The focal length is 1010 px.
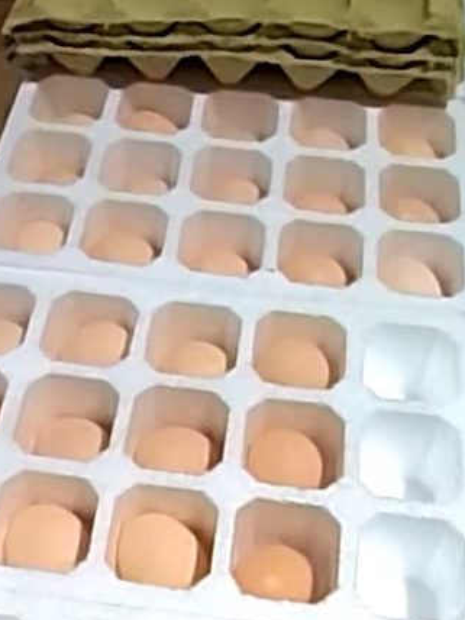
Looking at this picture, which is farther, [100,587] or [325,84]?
[325,84]

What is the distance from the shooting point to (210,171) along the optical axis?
634mm

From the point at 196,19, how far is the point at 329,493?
294 millimetres

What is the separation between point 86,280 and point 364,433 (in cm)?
17.1

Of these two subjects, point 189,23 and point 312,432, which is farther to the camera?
point 189,23

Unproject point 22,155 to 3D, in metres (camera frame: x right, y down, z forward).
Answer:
(-0.133, -0.097, 0.628)

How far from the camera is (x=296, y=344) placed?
54.8cm

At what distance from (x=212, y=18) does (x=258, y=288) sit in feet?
0.56

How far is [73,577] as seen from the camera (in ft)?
1.48

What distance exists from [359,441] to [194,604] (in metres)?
0.13

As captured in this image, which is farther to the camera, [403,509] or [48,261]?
[48,261]

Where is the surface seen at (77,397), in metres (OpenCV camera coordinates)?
(-0.081, 0.046, 0.526)

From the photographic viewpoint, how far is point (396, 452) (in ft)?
1.75

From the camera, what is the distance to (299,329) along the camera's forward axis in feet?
1.80

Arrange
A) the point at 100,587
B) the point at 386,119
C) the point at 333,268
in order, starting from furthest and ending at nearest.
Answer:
the point at 386,119
the point at 333,268
the point at 100,587

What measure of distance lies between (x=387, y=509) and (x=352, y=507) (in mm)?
16

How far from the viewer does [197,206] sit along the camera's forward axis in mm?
592

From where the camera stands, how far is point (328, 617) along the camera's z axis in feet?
1.45

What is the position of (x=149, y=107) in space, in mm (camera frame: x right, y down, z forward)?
(-55, -136, 670)

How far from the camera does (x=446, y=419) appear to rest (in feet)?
1.70

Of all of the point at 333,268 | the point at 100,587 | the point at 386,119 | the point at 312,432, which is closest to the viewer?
the point at 100,587

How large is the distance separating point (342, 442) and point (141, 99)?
27.9 cm

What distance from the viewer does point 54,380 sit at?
520 millimetres
